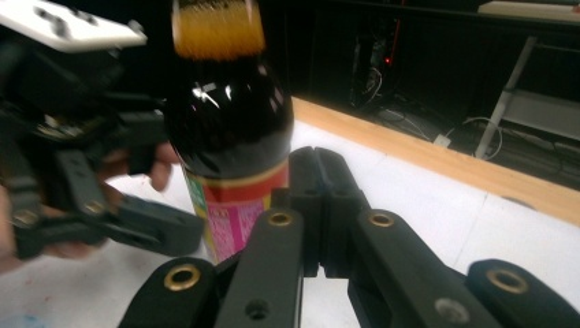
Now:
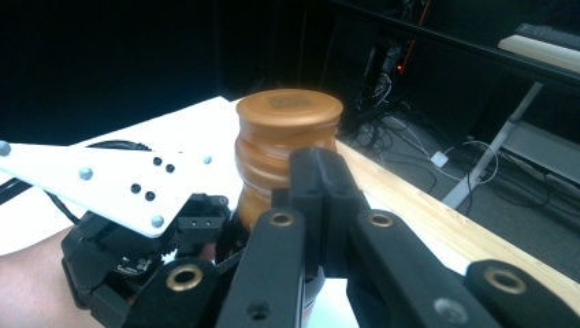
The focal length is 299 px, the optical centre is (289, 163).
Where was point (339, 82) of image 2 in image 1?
[329, 80]
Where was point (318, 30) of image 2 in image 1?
[300, 31]
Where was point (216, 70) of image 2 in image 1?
hidden
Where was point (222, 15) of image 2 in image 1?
hidden
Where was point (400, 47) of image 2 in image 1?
[384, 39]
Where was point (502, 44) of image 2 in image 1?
[482, 9]
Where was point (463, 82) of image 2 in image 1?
[452, 63]
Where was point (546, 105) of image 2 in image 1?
[539, 70]
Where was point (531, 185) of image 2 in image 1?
[541, 155]
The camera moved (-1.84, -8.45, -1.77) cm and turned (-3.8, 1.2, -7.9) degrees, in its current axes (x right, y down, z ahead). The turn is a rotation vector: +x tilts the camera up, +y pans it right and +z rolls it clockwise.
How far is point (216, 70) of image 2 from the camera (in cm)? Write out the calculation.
Match in image 1: hidden, so can't triangulate
Depth by eye ≈ 128.4 cm
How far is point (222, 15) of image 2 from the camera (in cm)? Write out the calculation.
Match in image 1: hidden, so can't triangulate
Depth by eye ≈ 117.0 cm
